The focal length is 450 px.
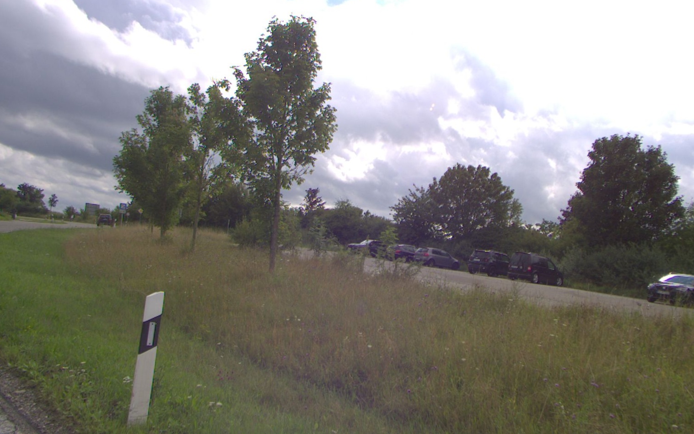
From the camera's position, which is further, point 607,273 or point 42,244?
point 607,273

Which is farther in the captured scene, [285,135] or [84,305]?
[285,135]

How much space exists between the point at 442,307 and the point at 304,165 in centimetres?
563

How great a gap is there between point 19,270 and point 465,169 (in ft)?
131

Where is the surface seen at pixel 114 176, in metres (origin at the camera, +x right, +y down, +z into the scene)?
(-11.13, -1.82, 22.49)

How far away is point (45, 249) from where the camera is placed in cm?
1735

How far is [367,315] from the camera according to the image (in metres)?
8.28

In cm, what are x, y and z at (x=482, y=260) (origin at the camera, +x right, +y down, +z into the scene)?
(901, 276, 2942)

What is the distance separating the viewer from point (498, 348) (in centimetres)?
590

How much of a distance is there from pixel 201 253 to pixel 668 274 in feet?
86.7

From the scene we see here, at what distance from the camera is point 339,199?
55948 millimetres

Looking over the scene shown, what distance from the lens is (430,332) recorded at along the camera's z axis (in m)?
6.99

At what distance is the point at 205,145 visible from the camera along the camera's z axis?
58.5 feet

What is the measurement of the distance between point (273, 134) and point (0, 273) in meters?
6.78

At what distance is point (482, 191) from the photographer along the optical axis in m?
41.9

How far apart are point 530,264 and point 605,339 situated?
22261 millimetres

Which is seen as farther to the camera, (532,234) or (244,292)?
(532,234)

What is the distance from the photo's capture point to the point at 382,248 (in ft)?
48.4

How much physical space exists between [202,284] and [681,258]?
27497 mm

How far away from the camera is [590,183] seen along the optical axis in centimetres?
3278

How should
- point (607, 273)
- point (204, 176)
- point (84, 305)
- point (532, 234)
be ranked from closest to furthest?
point (84, 305), point (204, 176), point (607, 273), point (532, 234)

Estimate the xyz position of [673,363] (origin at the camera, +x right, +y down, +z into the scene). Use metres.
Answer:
(4.23, 1.81, 5.53)

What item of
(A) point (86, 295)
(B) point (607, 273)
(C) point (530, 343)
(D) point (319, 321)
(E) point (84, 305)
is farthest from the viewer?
(B) point (607, 273)
